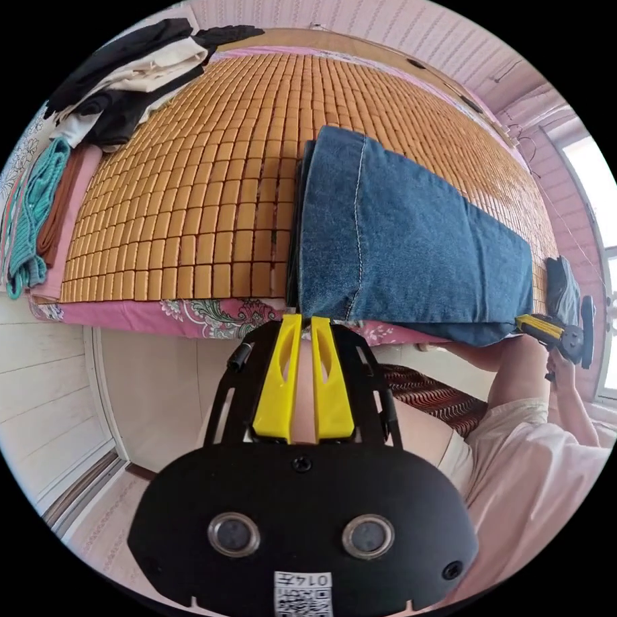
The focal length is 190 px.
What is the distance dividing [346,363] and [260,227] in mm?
203

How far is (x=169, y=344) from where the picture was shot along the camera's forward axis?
27.37 inches

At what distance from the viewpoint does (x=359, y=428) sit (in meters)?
0.059

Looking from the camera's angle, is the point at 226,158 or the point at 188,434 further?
the point at 188,434

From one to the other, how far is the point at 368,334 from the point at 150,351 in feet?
3.085

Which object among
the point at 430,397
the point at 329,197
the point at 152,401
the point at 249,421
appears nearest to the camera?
the point at 249,421

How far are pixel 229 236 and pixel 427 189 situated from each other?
0.297 m

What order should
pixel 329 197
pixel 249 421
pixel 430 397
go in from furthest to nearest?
pixel 430 397 → pixel 329 197 → pixel 249 421

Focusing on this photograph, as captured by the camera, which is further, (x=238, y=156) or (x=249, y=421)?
(x=238, y=156)

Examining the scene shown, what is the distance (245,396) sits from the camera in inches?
2.70

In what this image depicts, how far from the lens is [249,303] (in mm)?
228

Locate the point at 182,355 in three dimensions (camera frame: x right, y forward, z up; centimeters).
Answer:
(-54.9, 70.3, -20.0)

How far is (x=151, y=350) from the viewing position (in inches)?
26.92

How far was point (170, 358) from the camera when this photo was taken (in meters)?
0.695

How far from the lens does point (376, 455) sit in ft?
0.148

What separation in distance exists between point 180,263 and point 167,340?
70.7 cm

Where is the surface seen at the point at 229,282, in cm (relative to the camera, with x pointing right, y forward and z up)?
(-9.6, 21.6, 3.1)

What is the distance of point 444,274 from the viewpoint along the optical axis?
21.9cm

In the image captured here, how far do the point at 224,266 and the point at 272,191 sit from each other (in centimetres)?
12.1

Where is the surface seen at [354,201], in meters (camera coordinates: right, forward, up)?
(0.053, 0.193, 0.122)

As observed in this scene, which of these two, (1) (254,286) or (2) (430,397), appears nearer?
(1) (254,286)

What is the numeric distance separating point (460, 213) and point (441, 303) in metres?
0.182

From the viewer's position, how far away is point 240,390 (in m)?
0.071
